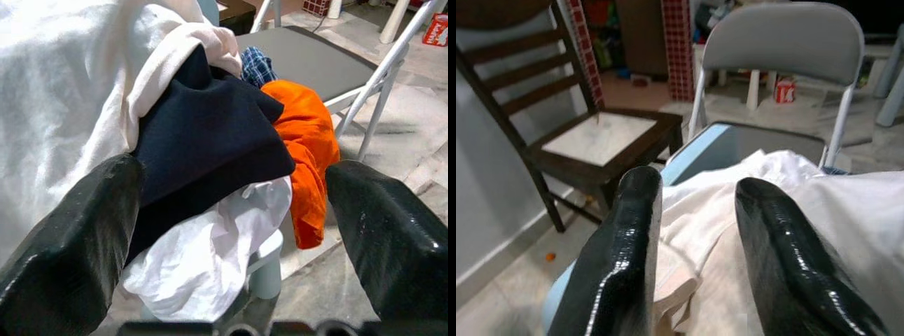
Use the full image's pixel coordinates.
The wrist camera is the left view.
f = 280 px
Between the dark cloth seen at x=203, y=140 and the spot at x=333, y=244, the one closer to the camera is the dark cloth seen at x=203, y=140.
The distance between the camera and the spot at x=283, y=150 comes out to 8.9 inches.
From the viewpoint of this photo, the spot at x=206, y=31 is 8.0 inches away.
Comparing the spot at x=104, y=57 with the spot at x=254, y=297, the nearer to the camera is the spot at x=104, y=57.
Looking at the spot at x=151, y=263 and the spot at x=64, y=31, the one further back is the spot at x=151, y=263.
